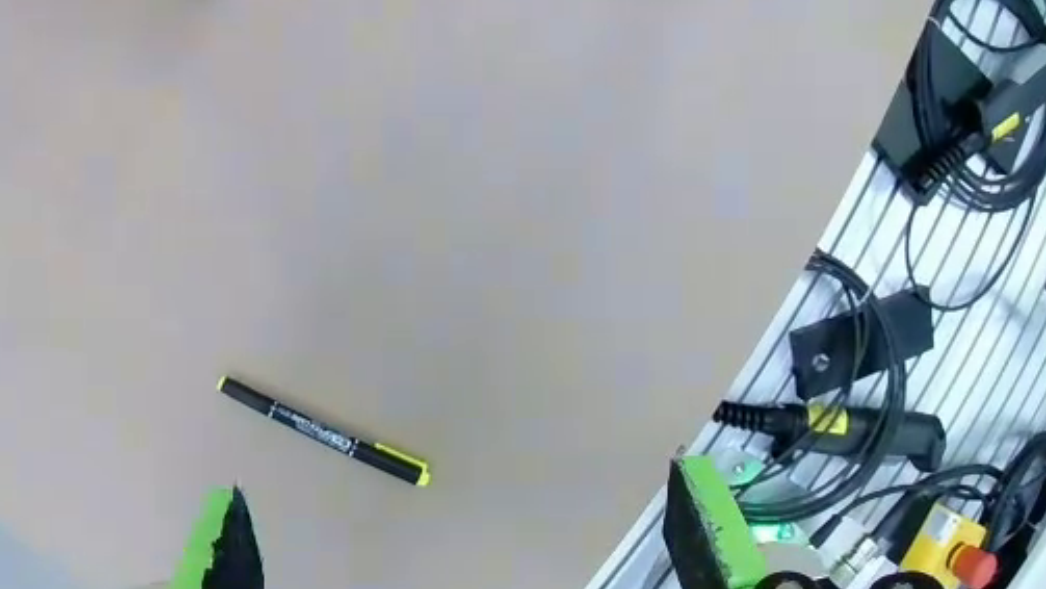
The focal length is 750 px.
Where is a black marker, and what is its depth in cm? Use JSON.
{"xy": [371, 454], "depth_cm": 42.3}
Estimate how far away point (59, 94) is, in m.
0.401
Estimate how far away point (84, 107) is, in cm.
40.2
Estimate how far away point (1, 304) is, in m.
0.417
